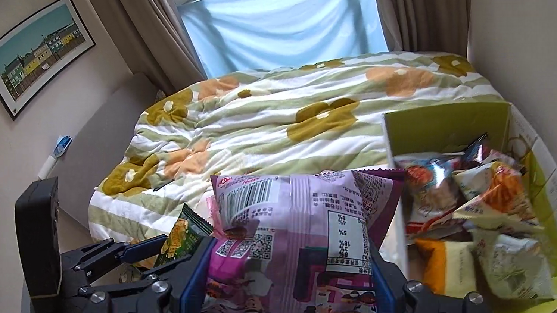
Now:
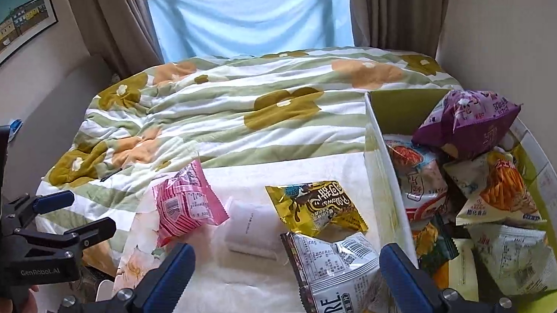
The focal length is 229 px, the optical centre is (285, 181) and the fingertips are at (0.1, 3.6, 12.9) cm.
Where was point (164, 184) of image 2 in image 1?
[216, 194]
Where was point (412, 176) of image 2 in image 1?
[422, 195]
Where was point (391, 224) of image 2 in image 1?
[402, 231]
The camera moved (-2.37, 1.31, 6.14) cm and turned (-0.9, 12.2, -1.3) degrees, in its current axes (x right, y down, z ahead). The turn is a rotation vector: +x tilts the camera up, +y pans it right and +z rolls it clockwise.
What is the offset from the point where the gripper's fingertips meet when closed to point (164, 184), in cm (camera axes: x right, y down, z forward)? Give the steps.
Same point in image 1: (216, 194)
Lens distortion: too large to triangulate
Estimated depth ≈ 29.6 cm
Right of the camera ≈ -17.5 cm
Down from the camera ≈ 0.4 cm
From the fingertips = (right, down, depth) − fingertips = (-17.5, 0.4, 29.6) − (0.1, 3.6, 12.9) = (-17.6, -3.2, 16.7) cm
Between the fingers? no
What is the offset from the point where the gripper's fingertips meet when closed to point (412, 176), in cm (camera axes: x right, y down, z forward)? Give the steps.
Same point in image 1: (422, 195)
Lens distortion: too large to triangulate
Estimated depth ≈ 23.8 cm
Right of the camera ≈ 14.8 cm
Down from the camera ≈ -0.6 cm
From the fingertips = (right, down, depth) − fingertips = (14.8, -0.6, 23.8) − (0.1, 3.6, 12.9) = (14.7, -4.2, 10.9) cm
Between the fingers? no
